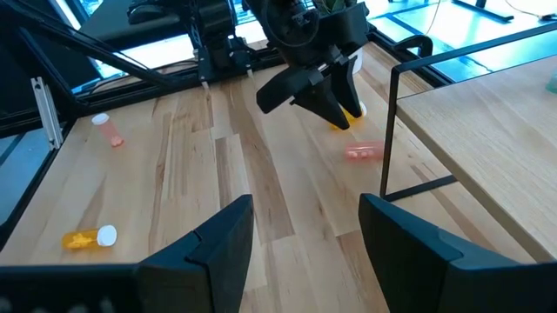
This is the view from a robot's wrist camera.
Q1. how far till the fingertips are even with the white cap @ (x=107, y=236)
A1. 20.9 cm

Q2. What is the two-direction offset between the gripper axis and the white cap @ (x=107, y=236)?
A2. 24.2 cm left, 17.0 cm down

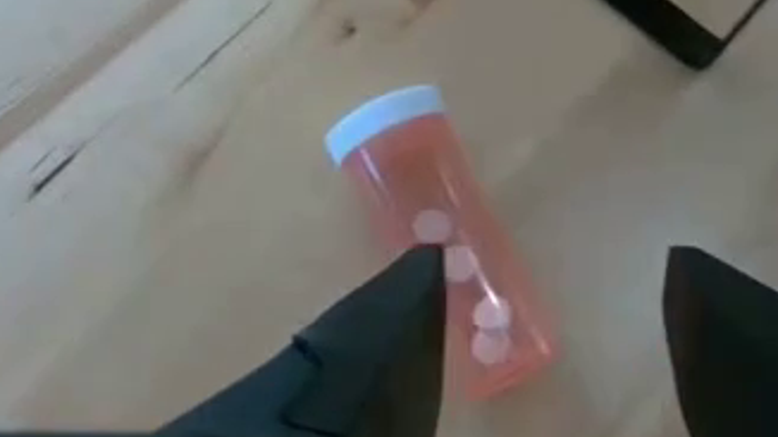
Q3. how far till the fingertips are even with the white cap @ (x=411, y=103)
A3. 7.0 cm

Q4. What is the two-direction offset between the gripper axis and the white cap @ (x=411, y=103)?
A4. 3.0 cm left, 0.6 cm up

